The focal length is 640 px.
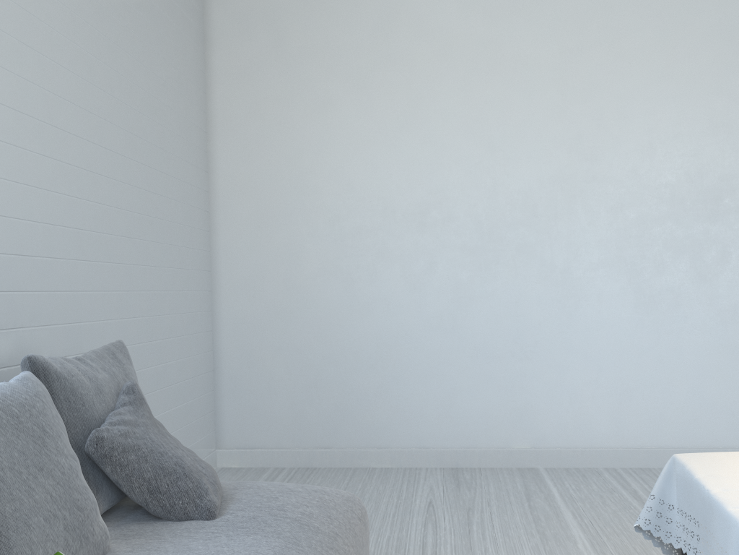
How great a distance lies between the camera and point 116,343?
8.67 ft

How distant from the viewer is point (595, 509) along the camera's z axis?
143 inches

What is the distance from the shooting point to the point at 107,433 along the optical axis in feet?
6.86

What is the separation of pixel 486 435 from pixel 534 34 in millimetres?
2864

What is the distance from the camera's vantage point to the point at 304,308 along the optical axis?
15.4ft

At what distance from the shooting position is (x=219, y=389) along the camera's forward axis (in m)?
4.78

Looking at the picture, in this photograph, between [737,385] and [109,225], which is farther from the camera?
[737,385]

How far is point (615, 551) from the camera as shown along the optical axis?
3043 millimetres

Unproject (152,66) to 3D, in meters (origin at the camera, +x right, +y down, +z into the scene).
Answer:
(-1.32, -1.36, 3.90)

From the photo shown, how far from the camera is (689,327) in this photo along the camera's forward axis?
4.41 meters

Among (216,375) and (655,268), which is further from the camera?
(216,375)

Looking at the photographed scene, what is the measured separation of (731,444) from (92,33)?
4.67 metres

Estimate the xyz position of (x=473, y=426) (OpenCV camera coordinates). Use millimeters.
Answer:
(746, 982, 4575)

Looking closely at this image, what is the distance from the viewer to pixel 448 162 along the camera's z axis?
181 inches

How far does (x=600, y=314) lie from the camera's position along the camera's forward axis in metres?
4.48

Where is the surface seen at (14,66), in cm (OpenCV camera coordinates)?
(-145, -91, 261)

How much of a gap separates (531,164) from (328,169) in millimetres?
1455

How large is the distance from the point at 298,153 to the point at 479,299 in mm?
1699

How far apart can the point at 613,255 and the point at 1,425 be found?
3.92m

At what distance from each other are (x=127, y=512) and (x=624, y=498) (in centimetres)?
286
